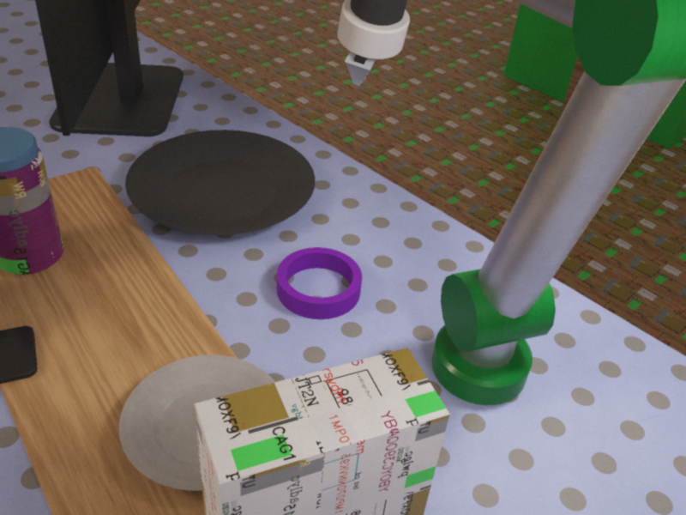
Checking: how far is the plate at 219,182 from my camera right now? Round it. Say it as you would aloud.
Ninety-seven centimetres.
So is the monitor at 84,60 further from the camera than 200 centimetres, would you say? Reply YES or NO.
NO.
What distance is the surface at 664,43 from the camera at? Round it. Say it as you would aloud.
Forty centimetres.
